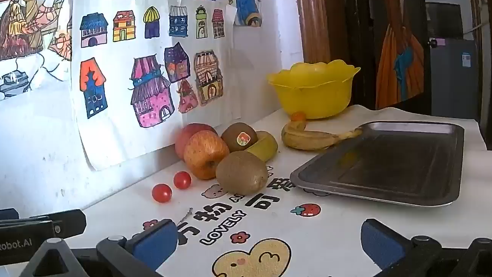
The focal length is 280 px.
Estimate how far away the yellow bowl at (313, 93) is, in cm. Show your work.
True size ≈ 17.1 cm
Opposite edges: (275, 92), (351, 88)
Size in pixels = √((351 - 275)² + (92 - 88)²) = 76 px
Distance from the camera = focal length · true size / size in pixels = 280 · 17.1 / 76 = 63.0 cm
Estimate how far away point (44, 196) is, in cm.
28.1
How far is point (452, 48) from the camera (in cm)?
154.9
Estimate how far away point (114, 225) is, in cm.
29.6
